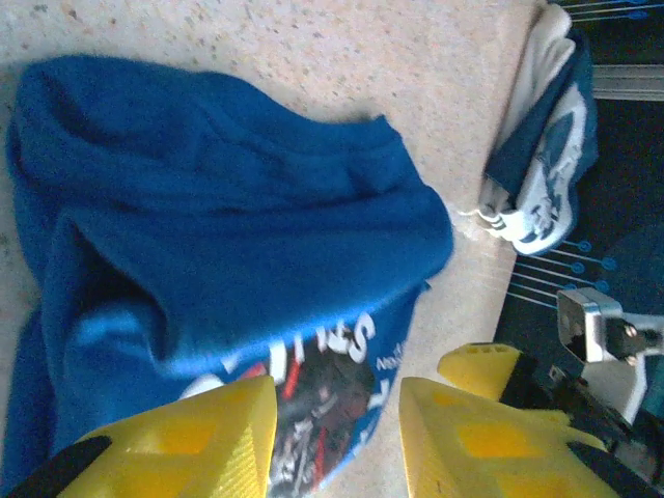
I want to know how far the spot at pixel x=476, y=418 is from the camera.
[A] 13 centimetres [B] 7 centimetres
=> [B] 7 centimetres
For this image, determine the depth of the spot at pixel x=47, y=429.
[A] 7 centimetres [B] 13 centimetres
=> [B] 13 centimetres
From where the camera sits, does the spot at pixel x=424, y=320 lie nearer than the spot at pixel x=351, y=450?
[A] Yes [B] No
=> [B] No
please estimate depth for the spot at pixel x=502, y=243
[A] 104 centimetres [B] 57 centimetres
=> [B] 57 centimetres
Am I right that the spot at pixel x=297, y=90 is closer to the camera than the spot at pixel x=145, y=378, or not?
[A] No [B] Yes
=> [A] No
